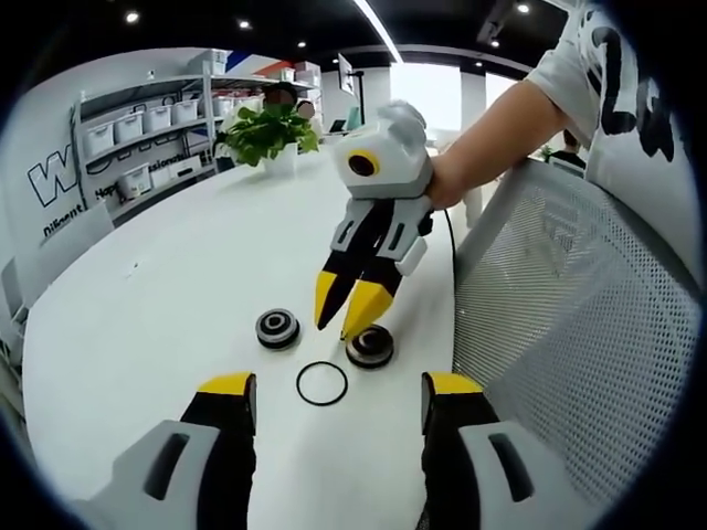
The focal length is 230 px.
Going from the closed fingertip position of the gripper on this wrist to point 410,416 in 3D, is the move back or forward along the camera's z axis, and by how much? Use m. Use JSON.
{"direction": "forward", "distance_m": 0.039}

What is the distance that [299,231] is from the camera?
41.6 cm

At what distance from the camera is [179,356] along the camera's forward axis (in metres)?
0.195

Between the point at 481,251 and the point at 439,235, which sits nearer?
the point at 481,251

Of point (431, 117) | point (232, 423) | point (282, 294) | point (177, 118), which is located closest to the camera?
point (232, 423)

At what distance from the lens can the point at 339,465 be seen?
12.4 cm

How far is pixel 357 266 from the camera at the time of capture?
0.208 m

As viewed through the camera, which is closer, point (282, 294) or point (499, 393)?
point (499, 393)

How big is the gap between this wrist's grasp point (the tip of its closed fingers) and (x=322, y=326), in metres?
0.082

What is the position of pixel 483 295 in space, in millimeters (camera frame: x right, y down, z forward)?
(171, 34, 265)

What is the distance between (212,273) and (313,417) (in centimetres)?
26.9

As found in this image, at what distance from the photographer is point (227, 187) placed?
2.583 feet

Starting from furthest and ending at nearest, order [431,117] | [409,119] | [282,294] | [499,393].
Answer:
[431,117], [282,294], [499,393], [409,119]

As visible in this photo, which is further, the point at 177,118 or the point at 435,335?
the point at 177,118

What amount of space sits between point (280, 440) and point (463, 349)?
225 mm

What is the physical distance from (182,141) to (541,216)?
3.215 meters

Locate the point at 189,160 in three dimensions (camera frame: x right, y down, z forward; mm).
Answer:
(-1761, -1185, 1916)

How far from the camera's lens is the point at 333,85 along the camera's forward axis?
4.094 m

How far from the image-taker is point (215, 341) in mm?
216

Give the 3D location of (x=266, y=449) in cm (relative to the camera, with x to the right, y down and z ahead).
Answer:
(-6.4, 13.8, 13.1)

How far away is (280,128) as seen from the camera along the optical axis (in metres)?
0.695

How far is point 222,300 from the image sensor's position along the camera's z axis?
0.881 feet

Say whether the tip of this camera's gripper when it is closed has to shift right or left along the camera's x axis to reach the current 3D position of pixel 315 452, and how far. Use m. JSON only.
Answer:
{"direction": "left", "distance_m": 0.029}

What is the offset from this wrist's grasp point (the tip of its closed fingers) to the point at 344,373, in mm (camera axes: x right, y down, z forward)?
(-9, 33, 75)

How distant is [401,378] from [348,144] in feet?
0.653

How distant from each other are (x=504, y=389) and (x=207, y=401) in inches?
9.56

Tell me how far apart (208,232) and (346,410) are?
1.527 feet
